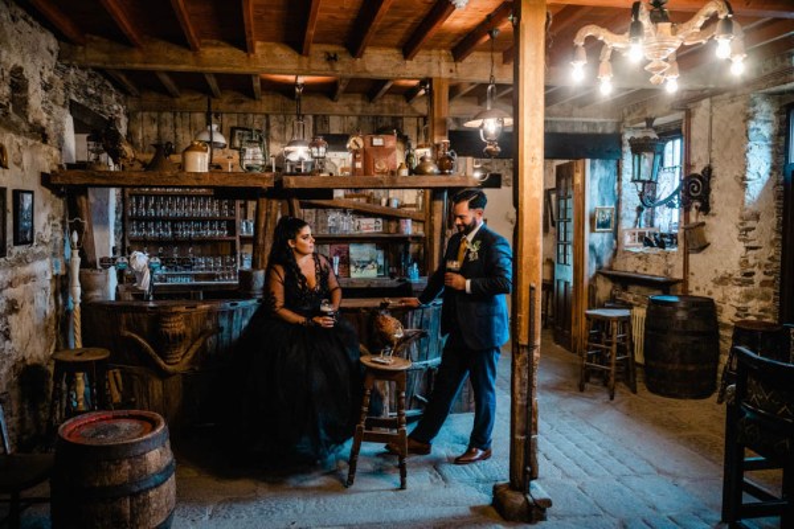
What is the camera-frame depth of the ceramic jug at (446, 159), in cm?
512.1
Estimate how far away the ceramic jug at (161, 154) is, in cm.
505.5
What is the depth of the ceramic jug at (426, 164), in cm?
506.6
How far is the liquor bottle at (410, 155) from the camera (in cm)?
534.8
